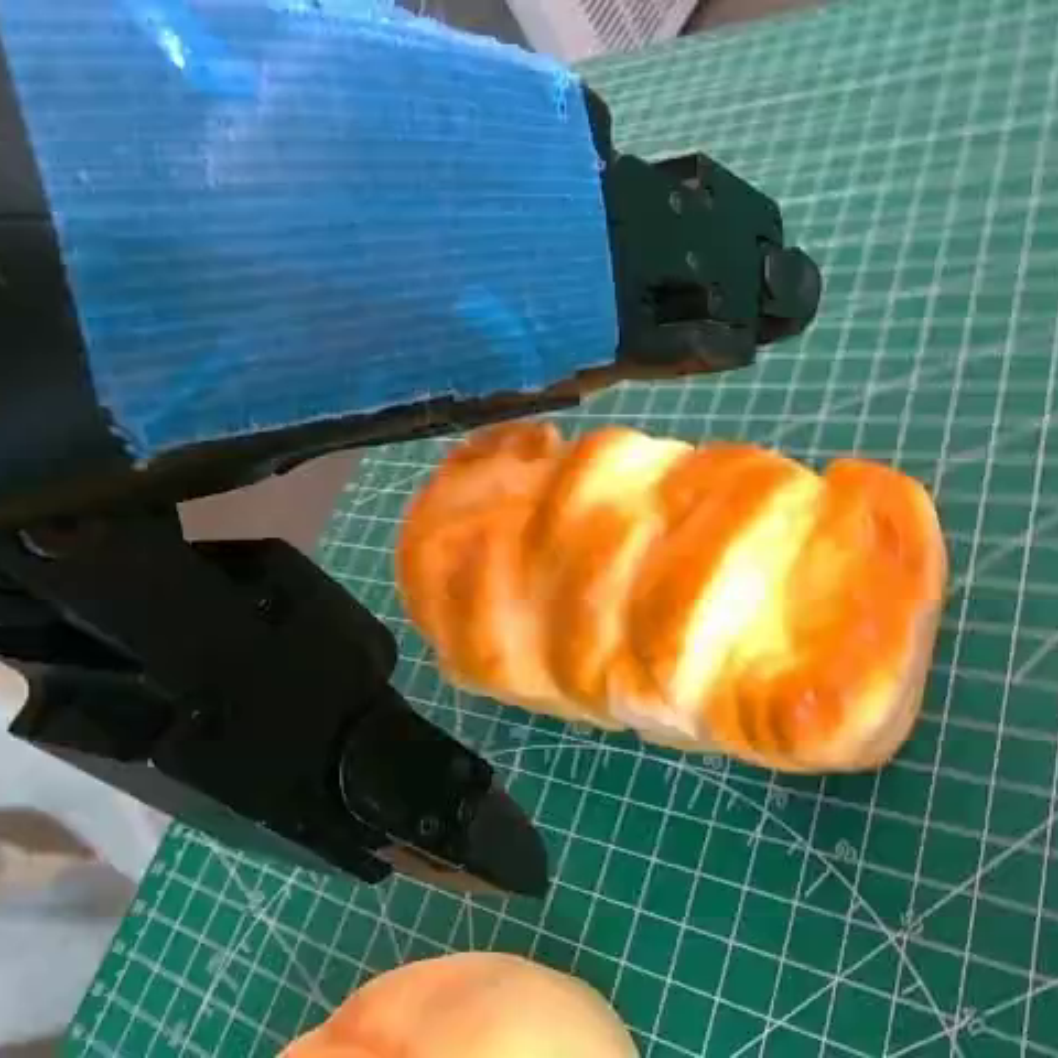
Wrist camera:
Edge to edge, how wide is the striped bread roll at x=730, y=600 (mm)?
Roughly 56 millimetres.
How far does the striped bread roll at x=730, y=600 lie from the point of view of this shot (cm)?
Estimated at 14.7 centimetres.
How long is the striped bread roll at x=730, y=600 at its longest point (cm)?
Roughly 10.8 centimetres.
